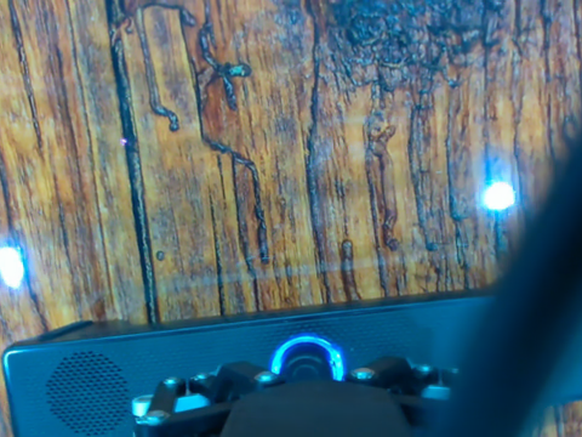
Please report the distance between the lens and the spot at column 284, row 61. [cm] 31.0 cm
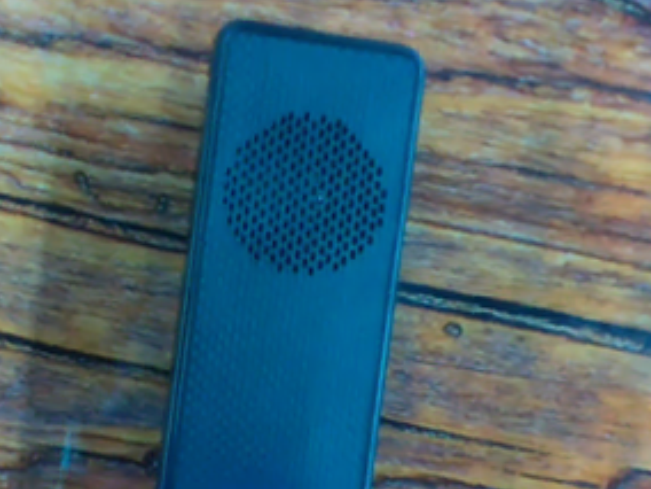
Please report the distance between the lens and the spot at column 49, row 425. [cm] 32.7 cm
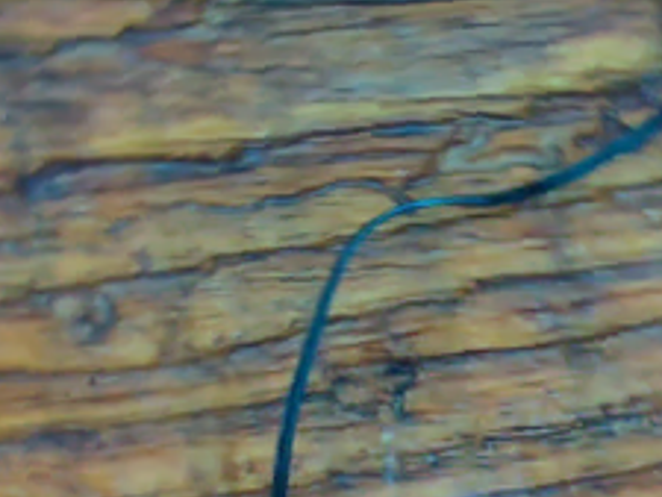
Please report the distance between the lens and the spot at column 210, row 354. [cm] 42.0 cm
